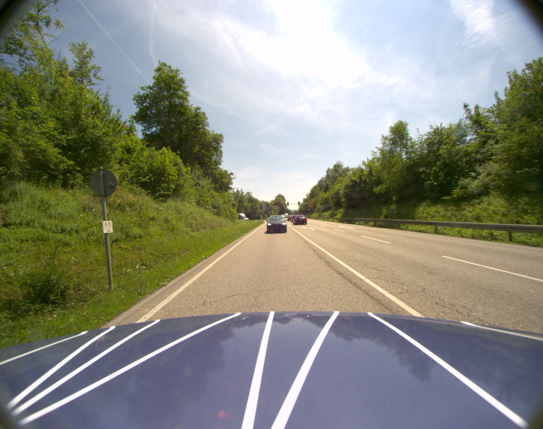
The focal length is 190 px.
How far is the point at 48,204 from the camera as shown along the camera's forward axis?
17.0 ft

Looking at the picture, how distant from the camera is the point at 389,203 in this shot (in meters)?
24.4

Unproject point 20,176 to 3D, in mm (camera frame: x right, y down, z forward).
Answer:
(-6705, -1053, 5064)

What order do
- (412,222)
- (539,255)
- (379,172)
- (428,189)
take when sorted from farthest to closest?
1. (379,172)
2. (428,189)
3. (412,222)
4. (539,255)

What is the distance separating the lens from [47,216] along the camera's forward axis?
197 inches

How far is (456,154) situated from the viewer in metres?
16.1

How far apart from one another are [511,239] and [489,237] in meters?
0.84

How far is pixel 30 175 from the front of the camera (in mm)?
5649

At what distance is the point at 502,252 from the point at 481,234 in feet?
12.3

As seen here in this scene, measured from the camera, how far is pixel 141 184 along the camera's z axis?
11.1 m

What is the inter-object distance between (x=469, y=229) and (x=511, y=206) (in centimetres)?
342

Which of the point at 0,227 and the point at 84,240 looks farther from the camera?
the point at 84,240

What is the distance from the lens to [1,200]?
14.9ft

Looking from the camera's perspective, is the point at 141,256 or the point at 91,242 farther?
the point at 141,256

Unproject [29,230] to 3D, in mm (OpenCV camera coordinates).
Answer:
(-5656, 313, 4437)

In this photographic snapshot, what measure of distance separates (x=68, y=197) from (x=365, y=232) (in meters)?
16.9

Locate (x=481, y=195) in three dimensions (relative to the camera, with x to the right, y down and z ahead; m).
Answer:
(14.92, -1.47, 13.63)

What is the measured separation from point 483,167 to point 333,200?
31901 mm

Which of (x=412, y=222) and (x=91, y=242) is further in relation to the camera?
(x=412, y=222)

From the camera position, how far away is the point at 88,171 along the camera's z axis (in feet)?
25.9

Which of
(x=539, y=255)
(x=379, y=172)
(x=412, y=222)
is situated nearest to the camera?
(x=539, y=255)

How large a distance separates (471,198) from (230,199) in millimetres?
27587

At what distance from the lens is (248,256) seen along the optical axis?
7824mm
